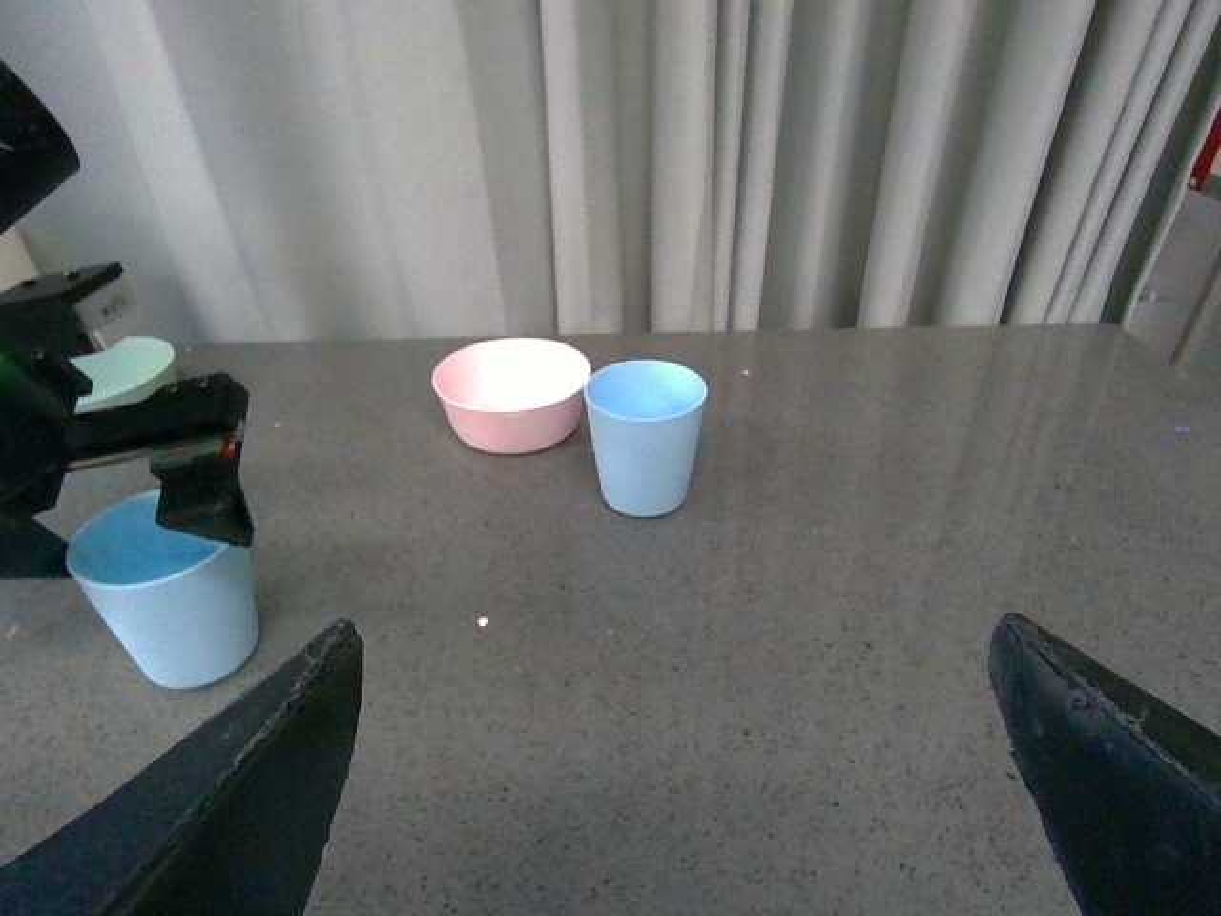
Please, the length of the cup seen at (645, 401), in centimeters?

It comes to about 10 cm.

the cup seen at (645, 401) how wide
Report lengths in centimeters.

It's about 6 cm across.

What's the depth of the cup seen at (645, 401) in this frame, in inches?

That's 20 in.

